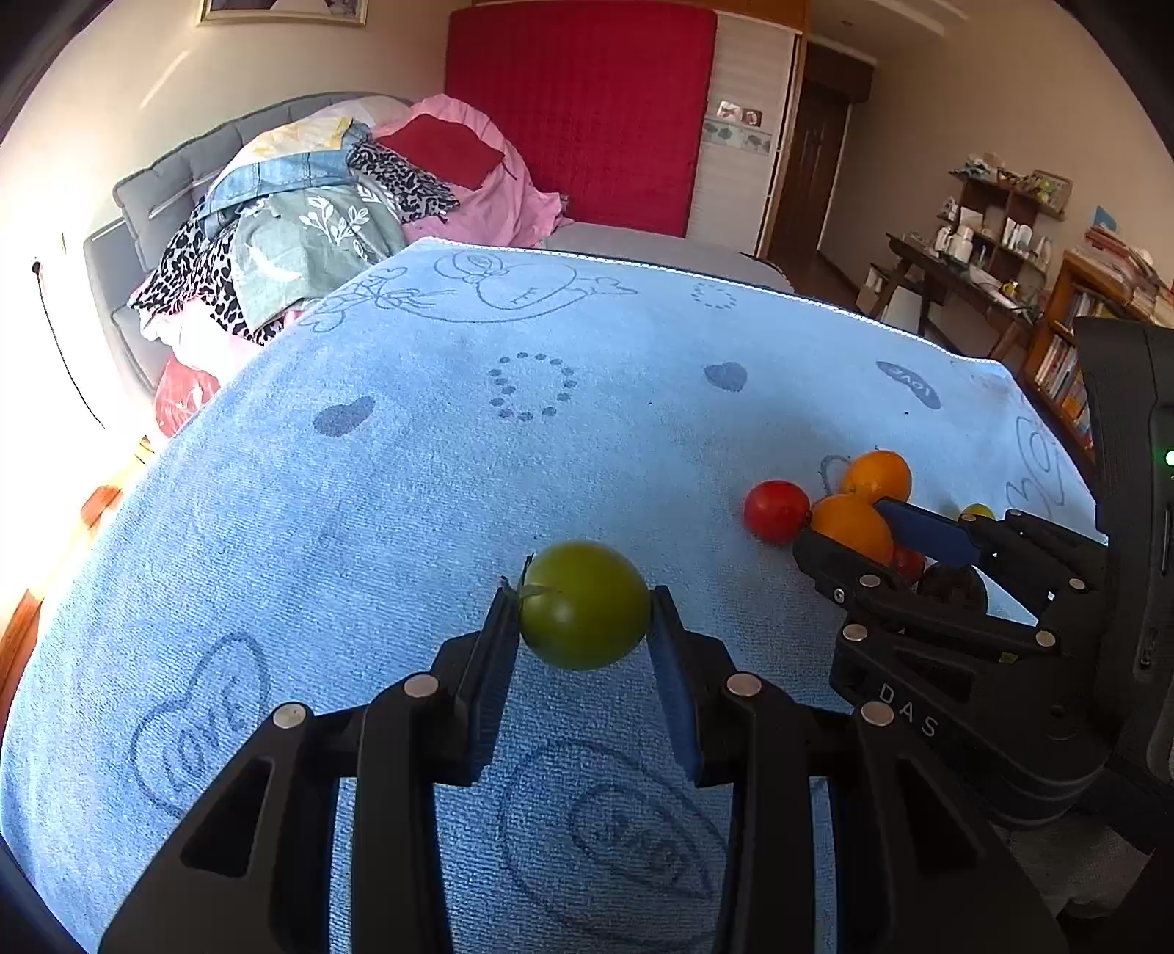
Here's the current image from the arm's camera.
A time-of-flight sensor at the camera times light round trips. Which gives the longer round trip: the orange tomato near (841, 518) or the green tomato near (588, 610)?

the orange tomato

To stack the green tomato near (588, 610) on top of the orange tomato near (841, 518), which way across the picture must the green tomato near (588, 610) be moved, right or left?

right

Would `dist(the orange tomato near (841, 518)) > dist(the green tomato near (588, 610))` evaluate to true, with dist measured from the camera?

yes

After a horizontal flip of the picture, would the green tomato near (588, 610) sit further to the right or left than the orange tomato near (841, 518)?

right

